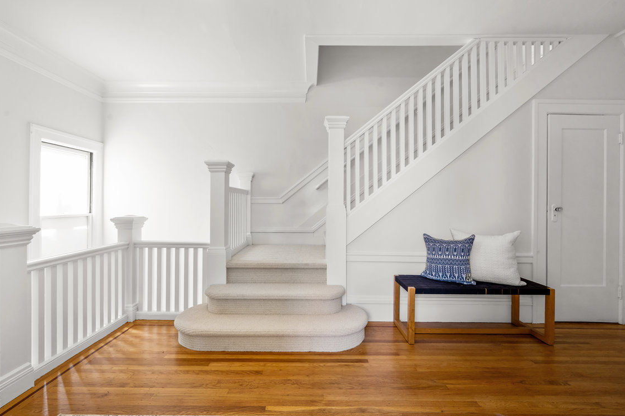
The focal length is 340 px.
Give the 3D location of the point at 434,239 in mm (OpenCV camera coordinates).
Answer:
(1045, 271, 2953)

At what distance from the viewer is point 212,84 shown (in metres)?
4.37

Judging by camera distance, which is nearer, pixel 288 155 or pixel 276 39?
pixel 276 39

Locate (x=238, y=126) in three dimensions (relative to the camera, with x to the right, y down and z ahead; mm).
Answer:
(-962, -1053, 4472)

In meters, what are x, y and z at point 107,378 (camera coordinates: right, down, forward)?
(-1.27, 1.06, 2.14)

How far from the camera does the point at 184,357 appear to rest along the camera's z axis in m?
2.43

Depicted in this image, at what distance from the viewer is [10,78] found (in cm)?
314

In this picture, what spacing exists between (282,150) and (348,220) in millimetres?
1722

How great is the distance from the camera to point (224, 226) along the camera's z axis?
3.06m

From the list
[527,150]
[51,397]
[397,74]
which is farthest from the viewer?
[397,74]

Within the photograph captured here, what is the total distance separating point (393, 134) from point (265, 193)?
196cm

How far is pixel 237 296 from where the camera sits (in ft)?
9.17

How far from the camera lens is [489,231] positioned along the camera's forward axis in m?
3.20

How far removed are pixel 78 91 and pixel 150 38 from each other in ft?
4.80

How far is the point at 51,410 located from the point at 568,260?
13.3 ft

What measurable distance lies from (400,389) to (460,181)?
1955mm

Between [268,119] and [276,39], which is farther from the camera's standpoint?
[268,119]

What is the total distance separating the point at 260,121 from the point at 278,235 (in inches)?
58.5

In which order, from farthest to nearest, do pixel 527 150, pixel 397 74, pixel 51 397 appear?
pixel 397 74, pixel 527 150, pixel 51 397

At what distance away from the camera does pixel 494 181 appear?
3.21 meters

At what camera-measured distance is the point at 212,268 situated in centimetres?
306

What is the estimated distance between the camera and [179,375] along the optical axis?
2.17 meters
